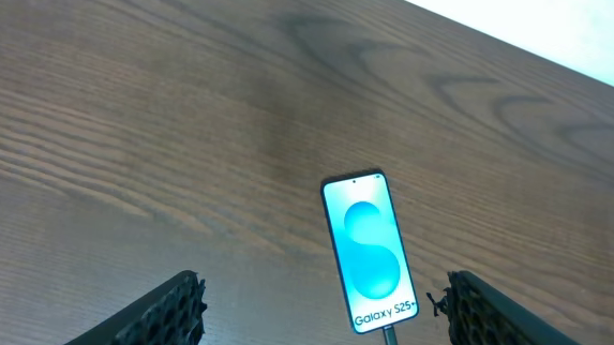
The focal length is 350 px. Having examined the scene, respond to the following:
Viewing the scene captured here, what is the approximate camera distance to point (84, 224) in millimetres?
327

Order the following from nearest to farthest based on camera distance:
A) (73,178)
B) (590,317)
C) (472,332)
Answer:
(472,332) < (73,178) < (590,317)

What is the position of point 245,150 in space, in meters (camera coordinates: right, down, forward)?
(-0.064, -0.023, 0.369)

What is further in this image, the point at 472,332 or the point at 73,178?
the point at 73,178

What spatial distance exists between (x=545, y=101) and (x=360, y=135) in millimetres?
282

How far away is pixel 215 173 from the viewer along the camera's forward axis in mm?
359

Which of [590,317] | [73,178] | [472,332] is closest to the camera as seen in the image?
[472,332]

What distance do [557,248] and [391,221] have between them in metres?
0.230

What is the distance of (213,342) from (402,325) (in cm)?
19.0

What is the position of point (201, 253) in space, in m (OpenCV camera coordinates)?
(-0.101, 0.078, 0.341)

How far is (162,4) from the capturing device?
38.4 cm

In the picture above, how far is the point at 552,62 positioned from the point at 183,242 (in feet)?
1.771

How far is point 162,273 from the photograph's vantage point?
331mm

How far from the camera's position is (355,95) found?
0.407 meters

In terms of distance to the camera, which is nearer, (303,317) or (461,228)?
(303,317)

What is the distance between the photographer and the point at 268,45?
39.9cm

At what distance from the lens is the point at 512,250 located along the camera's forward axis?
0.406 meters

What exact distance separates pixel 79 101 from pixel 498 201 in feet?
1.558

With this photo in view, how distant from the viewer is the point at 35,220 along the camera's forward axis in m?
0.321

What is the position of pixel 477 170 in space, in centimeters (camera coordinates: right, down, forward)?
(21.0, -0.2, 41.8)

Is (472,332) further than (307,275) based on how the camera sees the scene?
No

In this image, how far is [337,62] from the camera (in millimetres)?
411

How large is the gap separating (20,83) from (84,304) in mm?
218
